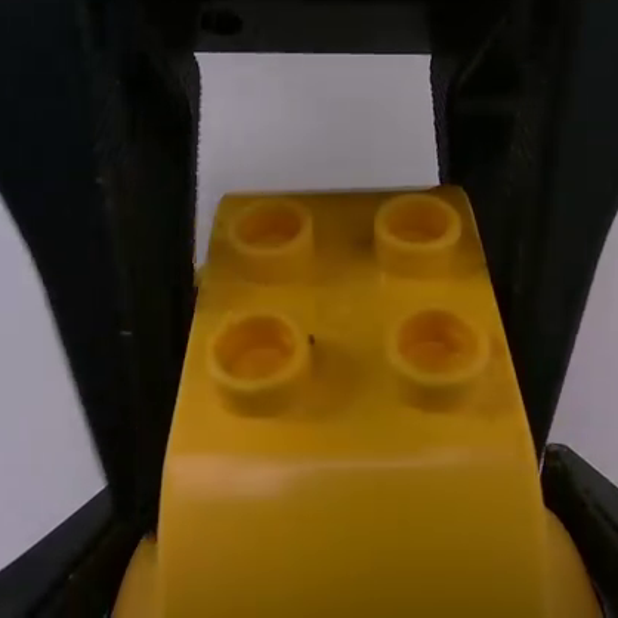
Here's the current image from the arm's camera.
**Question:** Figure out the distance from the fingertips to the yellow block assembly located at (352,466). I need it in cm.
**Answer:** 4.9 cm

